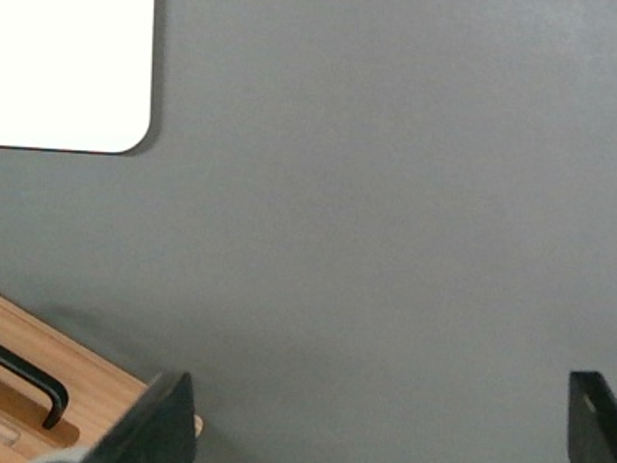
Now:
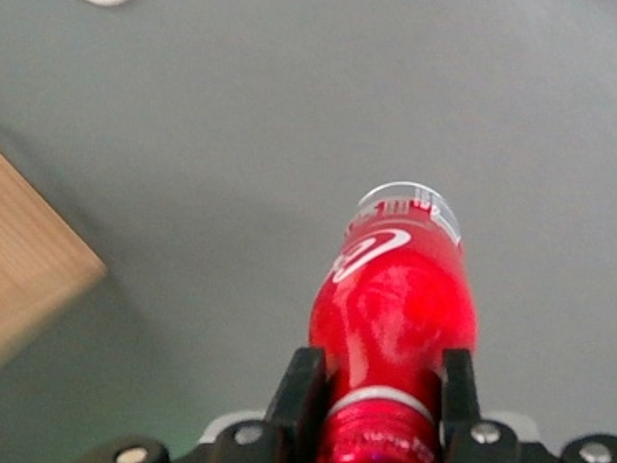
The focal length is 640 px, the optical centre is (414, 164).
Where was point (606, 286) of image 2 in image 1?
out of view
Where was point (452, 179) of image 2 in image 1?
[537, 222]
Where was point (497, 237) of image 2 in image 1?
[603, 269]
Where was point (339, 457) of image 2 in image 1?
moved
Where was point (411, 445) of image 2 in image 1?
moved
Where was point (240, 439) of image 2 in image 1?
on the gripper
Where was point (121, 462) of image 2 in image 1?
on the gripper
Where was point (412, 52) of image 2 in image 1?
[455, 103]
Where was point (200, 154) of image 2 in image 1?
[268, 276]
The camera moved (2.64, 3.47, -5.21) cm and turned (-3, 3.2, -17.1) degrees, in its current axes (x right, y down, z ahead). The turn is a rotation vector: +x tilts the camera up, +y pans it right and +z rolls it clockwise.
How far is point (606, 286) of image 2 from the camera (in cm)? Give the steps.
Same point in image 1: out of view, so can't triangulate
Estimated depth ≈ 68.9 cm
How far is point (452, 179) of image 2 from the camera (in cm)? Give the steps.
Same point in image 1: (537, 222)
Lens distortion: small
Without the rotation = (537, 222) rotated by (3, -3.2, 17.1) degrees = (483, 216)
Shift in y = 216 - 179 = 37 px
Pixels from centre = 216 - 164 = 52 px
Depth = (focal length * move down - pixels from centre * move ahead) / shift = (640 * 3.47 - 52 * (-5.21)) / 37 = (2220.8 - (-270.92)) / 37 = 2491.72 / 37 = 67.3 cm
